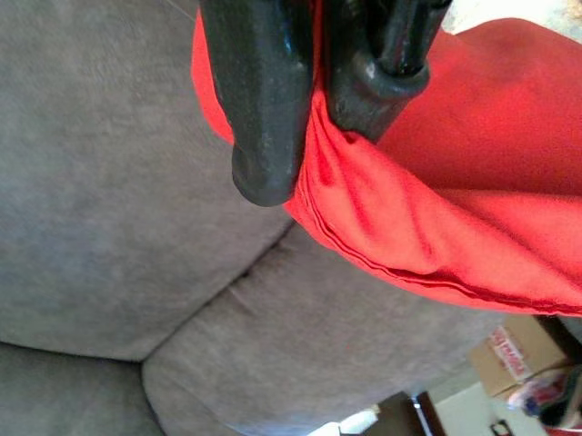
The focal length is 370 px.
The image puts pixel (155, 353) at a depth of fifty-six centimetres.
distance from pixel (155, 353) to pixel (197, 286) is roughly eighteen centimetres
As the crow flies, pixel (45, 193) to pixel (156, 232) is eleven centimetres.
For pixel (136, 311) versus pixel (45, 193), the deeper object is pixel (136, 311).
